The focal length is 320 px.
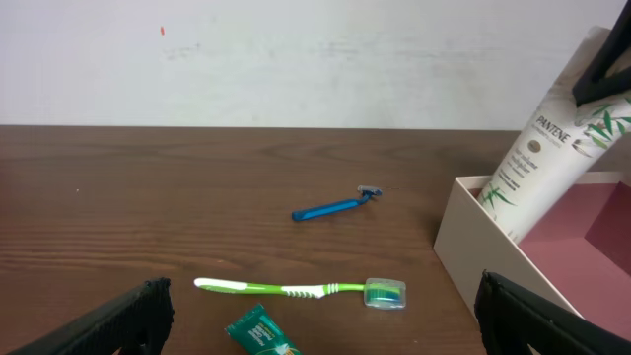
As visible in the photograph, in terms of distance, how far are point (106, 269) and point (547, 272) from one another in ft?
1.446

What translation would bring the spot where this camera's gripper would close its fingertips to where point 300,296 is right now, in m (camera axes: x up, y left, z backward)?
(-0.073, 0.015, -0.193)

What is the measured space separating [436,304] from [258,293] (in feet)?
0.528

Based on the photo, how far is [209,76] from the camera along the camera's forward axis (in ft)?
1.815

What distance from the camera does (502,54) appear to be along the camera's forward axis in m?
0.562

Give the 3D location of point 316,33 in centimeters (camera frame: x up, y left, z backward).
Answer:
(23.9, 0.2, -52.6)

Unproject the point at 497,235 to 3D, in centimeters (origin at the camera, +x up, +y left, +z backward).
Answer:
(-4.3, -13.5, -24.0)

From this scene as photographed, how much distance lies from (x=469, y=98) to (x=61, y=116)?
2.481 ft

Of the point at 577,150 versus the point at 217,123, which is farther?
the point at 217,123

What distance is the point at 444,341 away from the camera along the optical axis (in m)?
0.259

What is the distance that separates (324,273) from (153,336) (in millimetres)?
241

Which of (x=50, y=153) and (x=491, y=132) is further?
(x=491, y=132)

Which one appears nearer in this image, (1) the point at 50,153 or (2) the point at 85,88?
(1) the point at 50,153

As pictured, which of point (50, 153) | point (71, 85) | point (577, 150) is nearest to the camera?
point (577, 150)

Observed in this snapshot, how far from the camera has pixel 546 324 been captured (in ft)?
0.201

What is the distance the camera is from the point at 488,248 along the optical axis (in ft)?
0.826

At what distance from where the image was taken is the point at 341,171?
48.3 cm

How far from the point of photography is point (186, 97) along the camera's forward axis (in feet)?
1.874

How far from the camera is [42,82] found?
0.543 meters

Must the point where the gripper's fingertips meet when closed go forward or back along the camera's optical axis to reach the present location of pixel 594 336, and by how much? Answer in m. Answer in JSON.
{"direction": "back", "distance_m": 0.039}

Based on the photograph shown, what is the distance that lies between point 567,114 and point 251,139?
0.451m

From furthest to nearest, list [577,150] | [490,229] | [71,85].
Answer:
[71,85] > [490,229] > [577,150]

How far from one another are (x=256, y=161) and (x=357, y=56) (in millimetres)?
250

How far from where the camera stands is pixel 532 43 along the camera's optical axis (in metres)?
0.555

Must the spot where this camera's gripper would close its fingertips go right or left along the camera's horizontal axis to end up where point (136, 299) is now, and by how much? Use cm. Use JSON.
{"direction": "left", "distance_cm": 4.4}

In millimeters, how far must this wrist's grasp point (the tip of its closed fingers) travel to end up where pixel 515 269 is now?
192

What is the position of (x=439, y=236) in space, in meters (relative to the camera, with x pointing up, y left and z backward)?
(-0.060, -0.126, -0.331)
